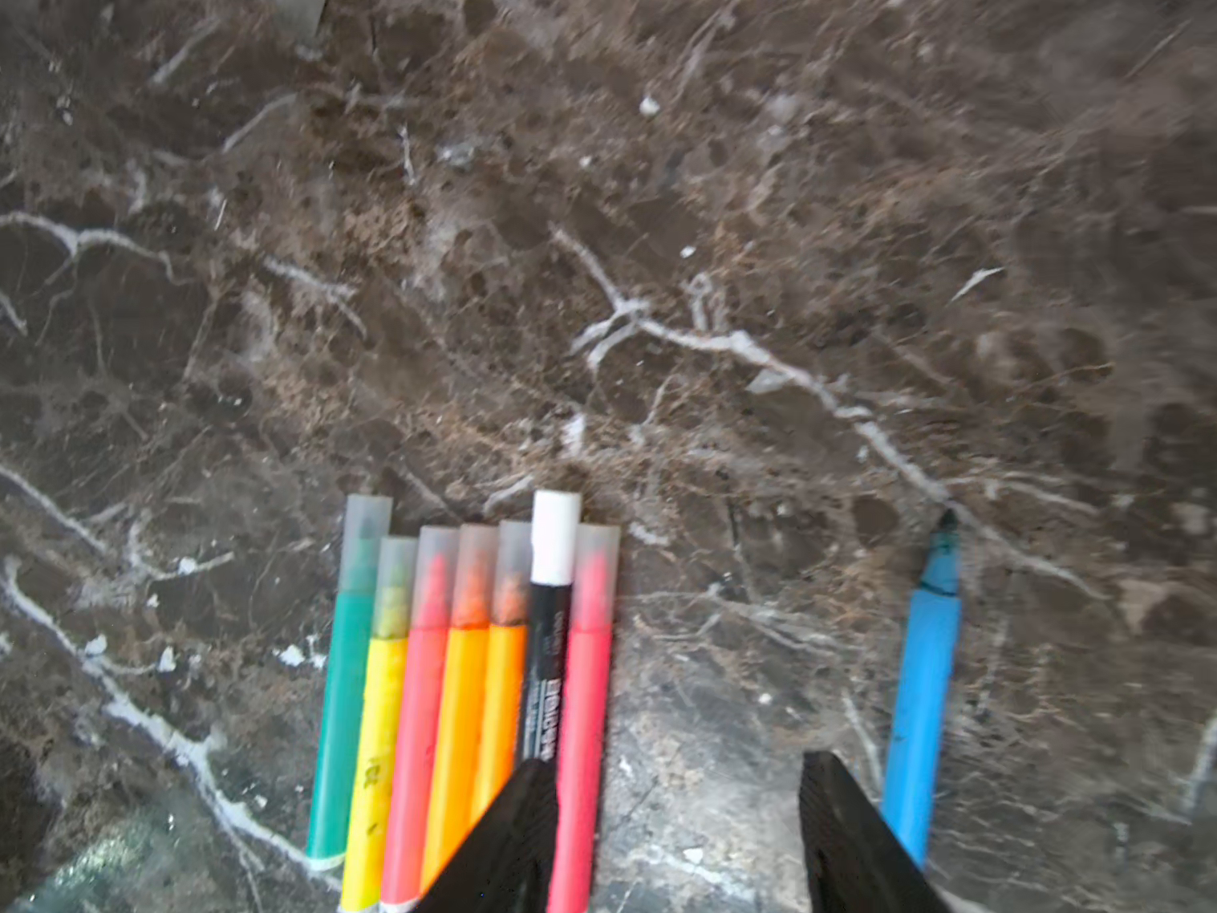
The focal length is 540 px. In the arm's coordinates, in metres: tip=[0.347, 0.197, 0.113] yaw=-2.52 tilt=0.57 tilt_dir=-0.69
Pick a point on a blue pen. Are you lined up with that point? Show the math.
Blue pen: at (922, 708)
Spot straight below the gripper: (726, 656)
Offset right in the picture ≈ 0.062 m
Offset up in the picture ≈ -0.009 m
Picture right, in the arm's axes = (cos(yaw), sin(yaw)) = (cos(-2.52), sin(-2.52)) = (-0.813, -0.582)
Picture up, in the arm's axes = (-sin(yaw), cos(yaw)) = (0.582, -0.813)
Move = offset right × picture right + offset up × picture up = 0.062 × (-0.813, -0.582) + (-0.009) × (0.582, -0.813) = (-0.056, -0.029) m
Target = tip + move = (0.347, 0.197) + (-0.056, -0.029) = (0.291, 0.168) m
Length of the move = √((-0.056)² + (-0.029)²) = 0.063 m
Lined up (within 0.02 m)? 0.063 ≥ 0.02, so no
